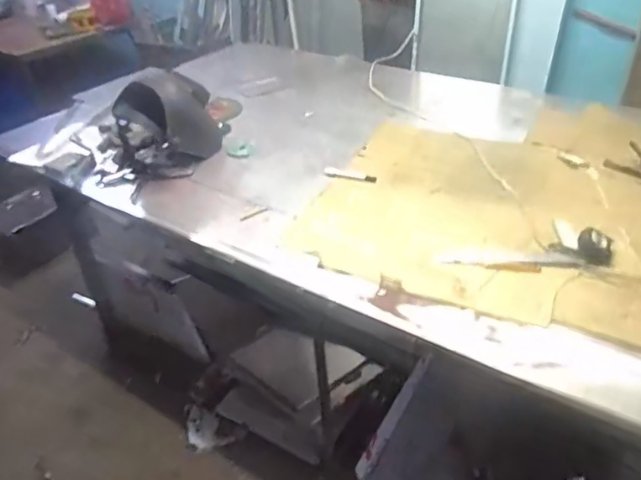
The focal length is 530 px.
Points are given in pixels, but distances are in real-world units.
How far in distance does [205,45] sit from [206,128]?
1388mm

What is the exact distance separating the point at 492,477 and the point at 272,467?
658 millimetres

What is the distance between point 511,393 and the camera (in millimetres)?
1621

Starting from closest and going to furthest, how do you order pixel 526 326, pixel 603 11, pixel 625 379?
pixel 625 379 < pixel 526 326 < pixel 603 11

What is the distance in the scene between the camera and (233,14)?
2.582 meters

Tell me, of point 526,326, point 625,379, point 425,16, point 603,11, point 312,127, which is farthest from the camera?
point 425,16

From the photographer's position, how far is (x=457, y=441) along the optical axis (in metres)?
1.611

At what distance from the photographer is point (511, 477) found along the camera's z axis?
4.930 ft

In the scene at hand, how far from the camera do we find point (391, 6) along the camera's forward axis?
234.0 centimetres

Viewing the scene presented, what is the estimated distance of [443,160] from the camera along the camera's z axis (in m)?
1.398

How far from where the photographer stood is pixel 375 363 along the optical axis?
1.783 m

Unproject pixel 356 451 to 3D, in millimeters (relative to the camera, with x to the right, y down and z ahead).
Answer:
(108, 633, 1577)

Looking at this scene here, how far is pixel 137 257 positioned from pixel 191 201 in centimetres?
101.7

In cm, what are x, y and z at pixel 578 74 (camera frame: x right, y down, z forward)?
(101.3, -65.2, 205.1)

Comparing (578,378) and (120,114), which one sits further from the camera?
(120,114)

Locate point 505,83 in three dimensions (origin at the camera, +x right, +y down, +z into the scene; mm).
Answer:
(744, -631, 2109)

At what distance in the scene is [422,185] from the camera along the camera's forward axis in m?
1.347

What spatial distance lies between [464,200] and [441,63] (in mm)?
1139

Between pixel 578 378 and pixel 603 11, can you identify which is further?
pixel 603 11

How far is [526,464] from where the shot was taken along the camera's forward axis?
4.960 feet

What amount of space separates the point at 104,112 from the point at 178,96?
50.7 cm

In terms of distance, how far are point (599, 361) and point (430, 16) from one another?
1682 mm
